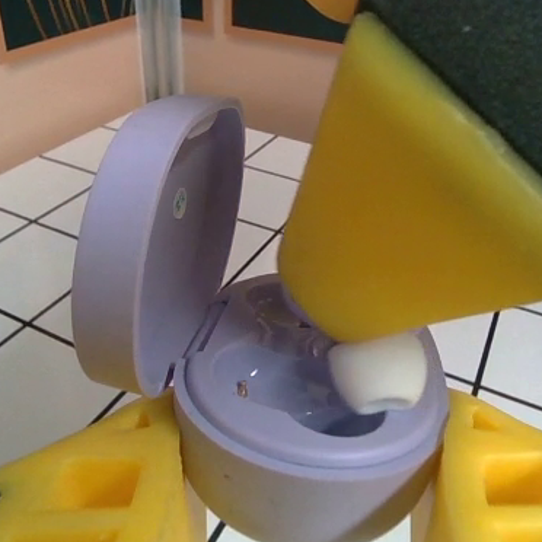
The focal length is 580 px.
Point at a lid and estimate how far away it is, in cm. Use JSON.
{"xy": [131, 305], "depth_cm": 6.3}
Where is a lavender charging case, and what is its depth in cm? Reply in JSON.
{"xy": [306, 475], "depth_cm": 6.5}
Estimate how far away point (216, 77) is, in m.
0.79
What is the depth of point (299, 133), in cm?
77.0
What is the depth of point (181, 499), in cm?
6.6
